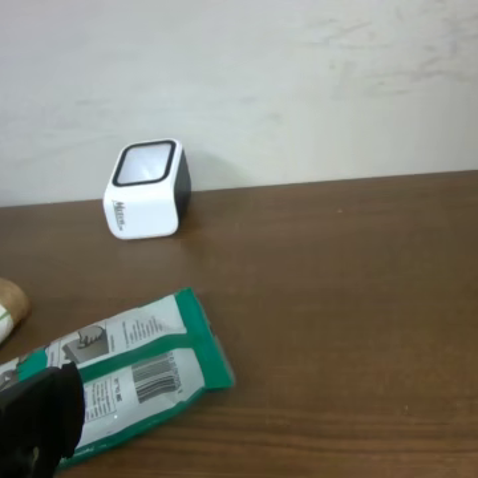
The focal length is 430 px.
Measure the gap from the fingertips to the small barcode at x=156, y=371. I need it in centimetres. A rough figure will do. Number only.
25
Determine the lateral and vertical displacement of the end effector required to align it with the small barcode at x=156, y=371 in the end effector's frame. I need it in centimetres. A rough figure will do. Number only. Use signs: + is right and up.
[-9, -15]
